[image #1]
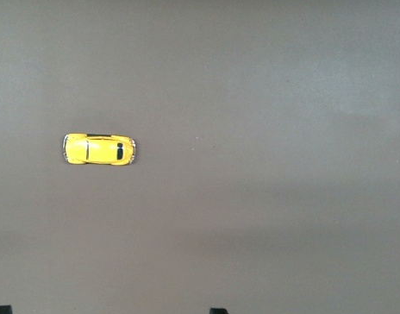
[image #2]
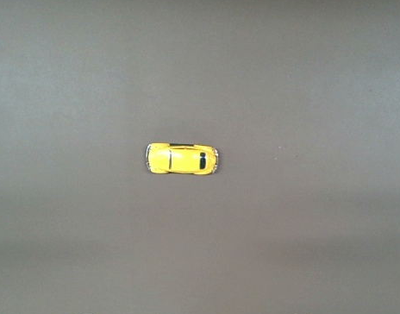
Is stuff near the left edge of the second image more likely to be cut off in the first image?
yes
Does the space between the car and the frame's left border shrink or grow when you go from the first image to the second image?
grow
